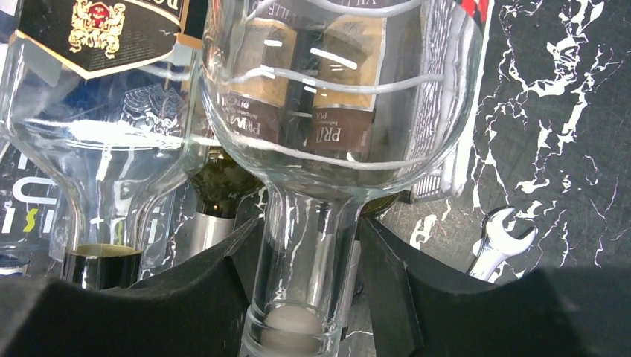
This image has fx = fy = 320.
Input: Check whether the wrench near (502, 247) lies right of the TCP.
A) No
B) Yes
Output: B
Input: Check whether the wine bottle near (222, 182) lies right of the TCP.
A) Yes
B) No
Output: B
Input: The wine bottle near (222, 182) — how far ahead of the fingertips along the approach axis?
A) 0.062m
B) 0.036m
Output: A
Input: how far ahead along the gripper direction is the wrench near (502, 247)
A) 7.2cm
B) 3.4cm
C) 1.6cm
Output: B
